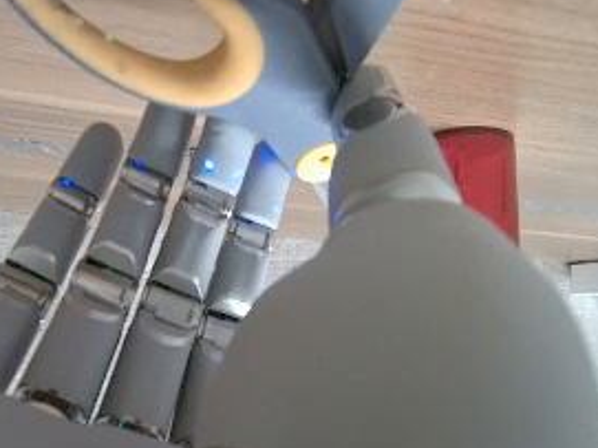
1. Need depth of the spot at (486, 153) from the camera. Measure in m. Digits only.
0.303
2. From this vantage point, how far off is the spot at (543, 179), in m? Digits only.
0.403
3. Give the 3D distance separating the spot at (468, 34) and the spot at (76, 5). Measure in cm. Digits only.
14.4
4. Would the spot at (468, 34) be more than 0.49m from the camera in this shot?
No.
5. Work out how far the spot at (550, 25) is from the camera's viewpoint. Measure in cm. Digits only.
20.9
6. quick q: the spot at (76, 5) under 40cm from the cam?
Yes.
